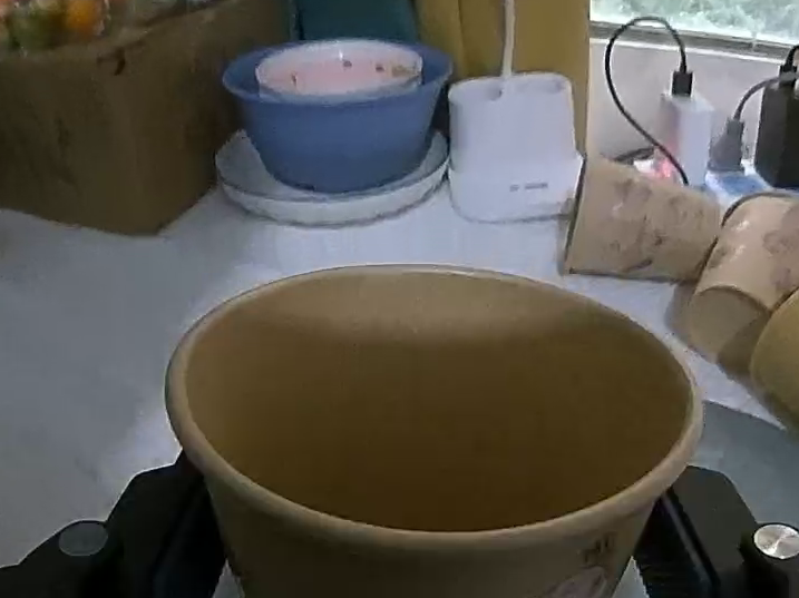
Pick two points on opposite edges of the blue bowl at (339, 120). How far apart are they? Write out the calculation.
True size ≈ 13.1 cm
Edges: (242, 122), (432, 117)
Size in pixels = √((432 − 242)² + (122 − 117)²) = 190 px
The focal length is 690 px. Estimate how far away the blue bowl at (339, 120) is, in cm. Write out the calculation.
Depth = focal length × true size ÷ size in pixels = 690 × 13.1 ÷ 190 = 47.6 cm
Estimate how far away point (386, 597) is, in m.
0.063
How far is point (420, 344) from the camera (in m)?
0.118
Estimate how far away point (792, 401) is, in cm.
27.2
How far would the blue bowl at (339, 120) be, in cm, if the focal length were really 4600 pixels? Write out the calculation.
Depth = focal length × true size ÷ size in pixels = 4600 × 13.1 ÷ 190 = 317.2 cm
